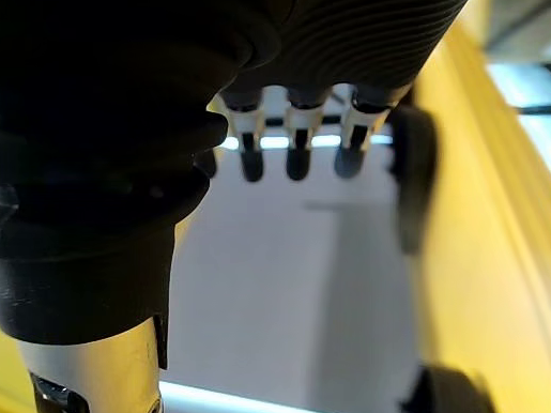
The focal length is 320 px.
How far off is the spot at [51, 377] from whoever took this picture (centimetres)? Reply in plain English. From the lens, the spot at [51, 377] is about 6.5 centimetres away.
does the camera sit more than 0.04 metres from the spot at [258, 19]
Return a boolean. True
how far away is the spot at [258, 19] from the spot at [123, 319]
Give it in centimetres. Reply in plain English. The distance separating the spot at [123, 319] and the spot at [258, 19] is roughly 6.2 centimetres.
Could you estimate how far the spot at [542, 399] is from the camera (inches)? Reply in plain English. The depth of the spot at [542, 399] is 8.0 inches.
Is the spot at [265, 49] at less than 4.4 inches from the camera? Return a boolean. True
